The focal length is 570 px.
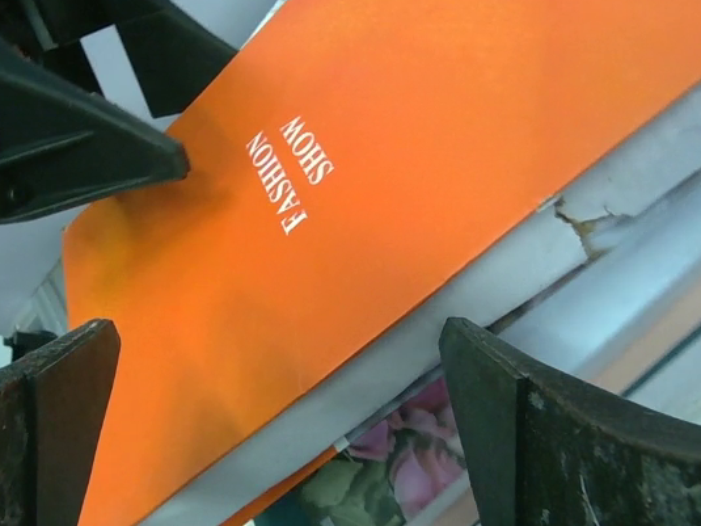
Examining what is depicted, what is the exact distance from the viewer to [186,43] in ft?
0.890

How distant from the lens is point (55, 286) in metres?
0.798

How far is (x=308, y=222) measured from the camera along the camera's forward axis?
167 millimetres

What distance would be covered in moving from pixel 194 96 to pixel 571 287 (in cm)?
21.4

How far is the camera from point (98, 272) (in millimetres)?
216

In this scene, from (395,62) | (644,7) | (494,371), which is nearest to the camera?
(494,371)

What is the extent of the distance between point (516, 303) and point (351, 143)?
66mm

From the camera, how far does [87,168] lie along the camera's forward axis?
0.206 m

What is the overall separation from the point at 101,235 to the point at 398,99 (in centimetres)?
13.6

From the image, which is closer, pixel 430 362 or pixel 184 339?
pixel 430 362

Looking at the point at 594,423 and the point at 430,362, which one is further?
the point at 430,362

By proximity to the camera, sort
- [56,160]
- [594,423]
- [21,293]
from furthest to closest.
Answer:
1. [21,293]
2. [56,160]
3. [594,423]

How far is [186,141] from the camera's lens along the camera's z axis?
0.731 feet

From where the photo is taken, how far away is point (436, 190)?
146 millimetres

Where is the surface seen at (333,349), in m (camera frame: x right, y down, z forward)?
(-0.005, 0.022, 0.145)

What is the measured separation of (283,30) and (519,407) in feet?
0.562

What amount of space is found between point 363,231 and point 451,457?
67mm

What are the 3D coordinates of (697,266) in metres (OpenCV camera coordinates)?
(0.084, 0.001, 0.145)

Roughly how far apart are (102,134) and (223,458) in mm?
122

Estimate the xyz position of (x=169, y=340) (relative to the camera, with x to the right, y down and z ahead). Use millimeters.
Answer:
(-58, 25, 178)

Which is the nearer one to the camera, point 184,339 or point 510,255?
point 510,255

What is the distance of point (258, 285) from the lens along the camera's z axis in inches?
6.61

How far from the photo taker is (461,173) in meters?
0.144
